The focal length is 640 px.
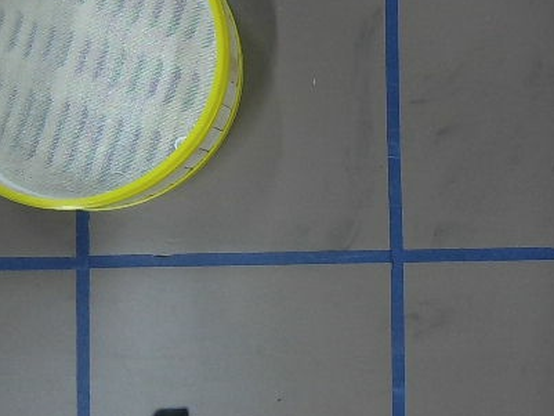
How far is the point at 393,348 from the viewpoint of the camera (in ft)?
1.62

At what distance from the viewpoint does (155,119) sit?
478mm

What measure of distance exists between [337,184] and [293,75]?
92 millimetres

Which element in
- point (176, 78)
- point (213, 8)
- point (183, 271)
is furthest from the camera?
point (183, 271)

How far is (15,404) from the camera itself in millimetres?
525

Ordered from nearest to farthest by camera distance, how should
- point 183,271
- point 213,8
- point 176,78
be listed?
point 213,8 → point 176,78 → point 183,271

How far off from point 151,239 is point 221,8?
18.6cm

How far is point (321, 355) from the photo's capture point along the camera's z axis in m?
0.50

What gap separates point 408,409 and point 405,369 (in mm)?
31

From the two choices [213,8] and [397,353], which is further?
[397,353]

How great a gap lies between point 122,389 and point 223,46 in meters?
0.28

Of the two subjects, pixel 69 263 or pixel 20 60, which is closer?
pixel 20 60

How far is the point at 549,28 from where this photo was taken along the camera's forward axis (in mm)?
475

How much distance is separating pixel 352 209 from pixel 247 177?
0.09m

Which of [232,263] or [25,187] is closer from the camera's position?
[25,187]

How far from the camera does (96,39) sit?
47.9 centimetres

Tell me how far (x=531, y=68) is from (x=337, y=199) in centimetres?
18.3

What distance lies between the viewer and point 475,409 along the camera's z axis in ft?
1.60

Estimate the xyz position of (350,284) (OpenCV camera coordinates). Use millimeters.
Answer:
(57, 59, 496)

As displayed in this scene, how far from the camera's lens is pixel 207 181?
505 mm

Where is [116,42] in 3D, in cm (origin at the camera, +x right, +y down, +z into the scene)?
(-11.7, -12.2, 47.7)

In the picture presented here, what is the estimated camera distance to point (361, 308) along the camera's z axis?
49.5 centimetres

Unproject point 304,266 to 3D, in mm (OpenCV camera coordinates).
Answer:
(22, 45, 499)
